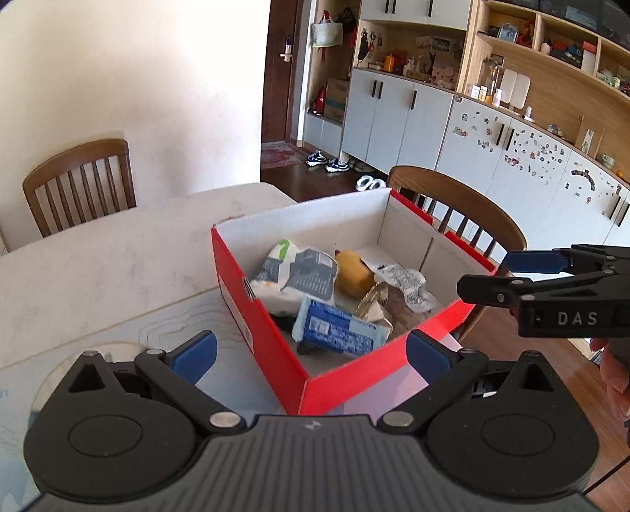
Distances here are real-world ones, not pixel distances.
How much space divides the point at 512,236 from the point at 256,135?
1.114 meters

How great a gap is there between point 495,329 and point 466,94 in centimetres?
146.7

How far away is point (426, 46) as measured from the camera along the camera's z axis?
1.776m

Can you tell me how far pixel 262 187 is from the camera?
2.059 ft

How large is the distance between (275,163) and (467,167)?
5.634ft

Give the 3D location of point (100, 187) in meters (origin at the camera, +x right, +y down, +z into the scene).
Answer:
(-0.825, -0.290, 0.905)

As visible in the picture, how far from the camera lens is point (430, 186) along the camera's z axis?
75.4 centimetres

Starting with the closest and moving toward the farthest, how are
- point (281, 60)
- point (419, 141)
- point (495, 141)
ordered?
point (495, 141) → point (419, 141) → point (281, 60)

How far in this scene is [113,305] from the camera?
0.338 meters

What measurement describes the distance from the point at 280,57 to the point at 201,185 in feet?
7.072

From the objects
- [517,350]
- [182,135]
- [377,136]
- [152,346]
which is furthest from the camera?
[377,136]

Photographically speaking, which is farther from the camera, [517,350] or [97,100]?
[517,350]

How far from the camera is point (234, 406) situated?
0.883 feet

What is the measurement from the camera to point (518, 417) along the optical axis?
0.162ft

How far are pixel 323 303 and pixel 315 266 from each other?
48 millimetres

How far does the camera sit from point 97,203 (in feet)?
3.045

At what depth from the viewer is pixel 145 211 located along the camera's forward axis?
518 millimetres

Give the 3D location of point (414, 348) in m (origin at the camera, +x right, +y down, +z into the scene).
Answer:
(0.045, 0.038, 0.122)

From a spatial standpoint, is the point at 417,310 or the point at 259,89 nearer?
the point at 417,310

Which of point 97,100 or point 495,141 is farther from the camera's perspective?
point 495,141

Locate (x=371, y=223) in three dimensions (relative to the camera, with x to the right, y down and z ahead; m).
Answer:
(0.093, -0.062, 0.460)

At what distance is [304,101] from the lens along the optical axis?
2.744m

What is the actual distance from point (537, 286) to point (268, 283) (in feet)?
0.822
